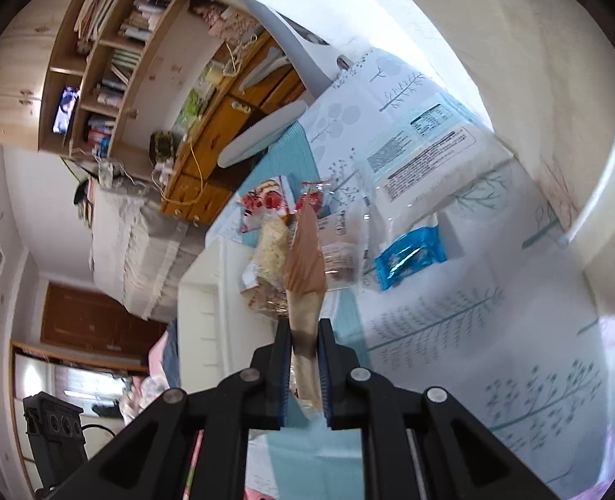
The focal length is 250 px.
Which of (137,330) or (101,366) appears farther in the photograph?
(137,330)

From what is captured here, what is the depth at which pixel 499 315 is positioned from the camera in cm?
16.1

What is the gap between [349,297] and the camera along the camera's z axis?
0.287m

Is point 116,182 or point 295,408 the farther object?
point 116,182

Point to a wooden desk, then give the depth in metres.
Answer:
[219, 133], 1.038 metres

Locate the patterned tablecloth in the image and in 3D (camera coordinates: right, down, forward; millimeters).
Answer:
[487,347], at (154, 80, 162)

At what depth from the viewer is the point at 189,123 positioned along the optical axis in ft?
4.033

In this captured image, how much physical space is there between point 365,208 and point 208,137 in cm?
105.4

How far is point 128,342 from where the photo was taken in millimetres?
2642

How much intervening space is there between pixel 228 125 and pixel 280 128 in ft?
2.335

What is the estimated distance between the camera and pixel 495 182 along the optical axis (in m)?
0.183

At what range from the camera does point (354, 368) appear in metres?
0.079

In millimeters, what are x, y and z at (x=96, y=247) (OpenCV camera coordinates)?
(-1783, -47, 1582)

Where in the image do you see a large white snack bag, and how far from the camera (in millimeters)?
(425, 166), 212 millimeters

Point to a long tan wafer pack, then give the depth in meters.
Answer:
[304, 281], 0.102 meters

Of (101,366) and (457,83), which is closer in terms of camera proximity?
(457,83)

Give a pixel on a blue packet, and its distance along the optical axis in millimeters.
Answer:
(409,260), 224 millimeters

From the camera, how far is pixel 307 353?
0.109m

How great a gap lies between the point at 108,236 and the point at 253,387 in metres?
2.046

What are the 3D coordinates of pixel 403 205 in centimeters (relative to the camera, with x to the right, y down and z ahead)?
(9.2, -4.3, 22.6)

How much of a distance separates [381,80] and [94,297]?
12.961 feet

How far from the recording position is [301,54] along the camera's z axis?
405mm
